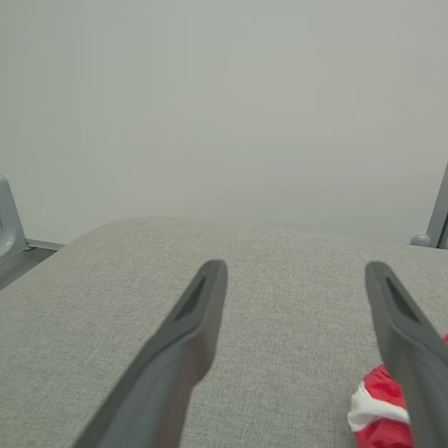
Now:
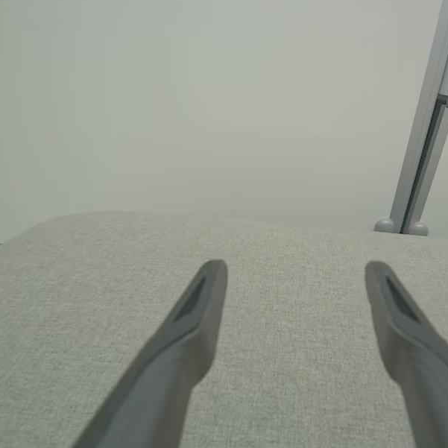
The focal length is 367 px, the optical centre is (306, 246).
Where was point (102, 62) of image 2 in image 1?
[160, 78]
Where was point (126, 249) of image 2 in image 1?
[184, 252]
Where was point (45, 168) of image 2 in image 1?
[100, 174]
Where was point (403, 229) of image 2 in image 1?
[440, 244]
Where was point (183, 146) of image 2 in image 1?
[229, 157]
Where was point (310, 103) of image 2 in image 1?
[353, 120]
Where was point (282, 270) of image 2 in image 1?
[329, 277]
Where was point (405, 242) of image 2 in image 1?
[447, 257]
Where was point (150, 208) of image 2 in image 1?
[195, 215]
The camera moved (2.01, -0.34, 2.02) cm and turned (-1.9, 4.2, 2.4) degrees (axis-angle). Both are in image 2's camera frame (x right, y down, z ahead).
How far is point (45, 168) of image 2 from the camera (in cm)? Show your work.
In image 1: (100, 174)
Lens distortion: too large to triangulate
Depth ≈ 76.9 cm
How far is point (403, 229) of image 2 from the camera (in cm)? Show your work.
In image 1: (440, 244)
Lens distortion: small
Corrected for the turn = (440, 244) rotated by (1.9, -4.2, -2.4) degrees = (410, 227)
Shift in x = 410 − 403 = 7 px, too small to triangulate
Depth ≈ 79.8 cm
